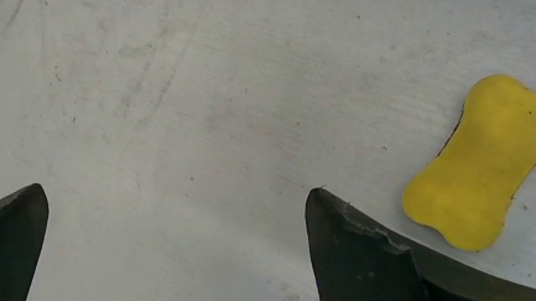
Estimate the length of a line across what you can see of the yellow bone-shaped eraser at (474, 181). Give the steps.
Actual size ≈ 6.9 cm
Opposite edges: (440, 233), (534, 92)
Size in pixels = √((534 - 440)² + (233 - 92)²) = 169 px
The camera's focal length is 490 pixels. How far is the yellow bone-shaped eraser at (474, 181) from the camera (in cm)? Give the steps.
Distance from the camera = focal length · actual size / size in pixels = 490 · 6.9 / 169 = 20.0 cm
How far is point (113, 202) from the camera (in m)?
0.302
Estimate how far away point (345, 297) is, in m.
0.110
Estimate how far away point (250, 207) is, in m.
0.263
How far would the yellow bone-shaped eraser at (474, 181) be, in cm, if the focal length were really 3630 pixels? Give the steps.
Distance from the camera = focal length · actual size / size in pixels = 3630 · 6.9 / 169 = 148.2 cm
